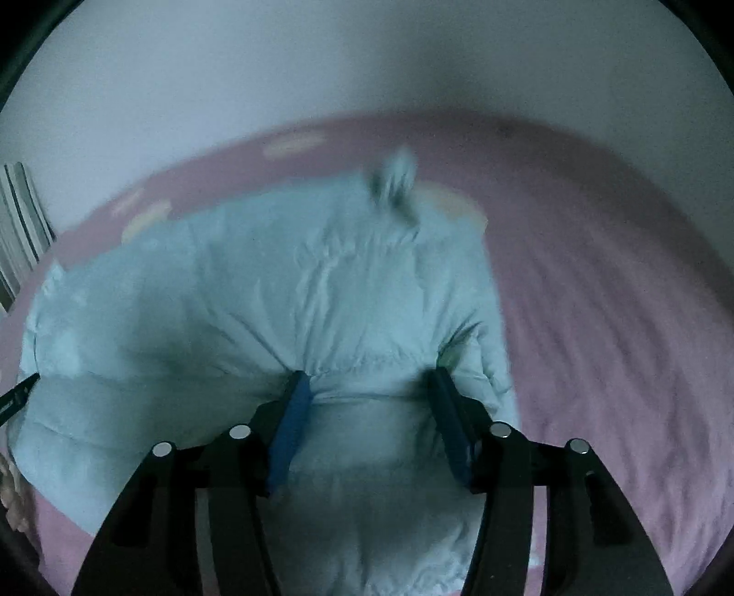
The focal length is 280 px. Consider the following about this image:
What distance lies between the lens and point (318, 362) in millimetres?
127

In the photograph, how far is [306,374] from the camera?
0.12 metres

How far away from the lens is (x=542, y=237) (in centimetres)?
20.3

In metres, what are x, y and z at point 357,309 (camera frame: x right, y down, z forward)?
(-0.007, 0.002, 0.136)

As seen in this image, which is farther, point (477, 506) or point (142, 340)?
point (142, 340)

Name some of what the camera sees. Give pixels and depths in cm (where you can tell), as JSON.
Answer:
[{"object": "sheet", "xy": [619, 321]}, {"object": "jacket", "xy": [275, 298], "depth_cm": 14.4}]

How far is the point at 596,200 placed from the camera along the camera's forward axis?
9.79 inches

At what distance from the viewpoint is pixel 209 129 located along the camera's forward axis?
0.44m

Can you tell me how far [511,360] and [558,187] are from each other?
26.1cm

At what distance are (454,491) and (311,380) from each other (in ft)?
0.26

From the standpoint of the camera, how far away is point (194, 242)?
170mm

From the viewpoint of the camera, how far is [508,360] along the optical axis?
0.452 feet

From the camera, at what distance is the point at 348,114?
471 millimetres

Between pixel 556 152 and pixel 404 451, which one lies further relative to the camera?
pixel 556 152

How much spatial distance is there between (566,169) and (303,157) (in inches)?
15.12

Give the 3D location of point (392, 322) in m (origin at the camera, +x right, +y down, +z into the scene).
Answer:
(0.010, 0.008, 0.133)

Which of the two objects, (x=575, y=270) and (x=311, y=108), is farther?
(x=311, y=108)

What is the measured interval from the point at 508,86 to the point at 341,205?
562mm
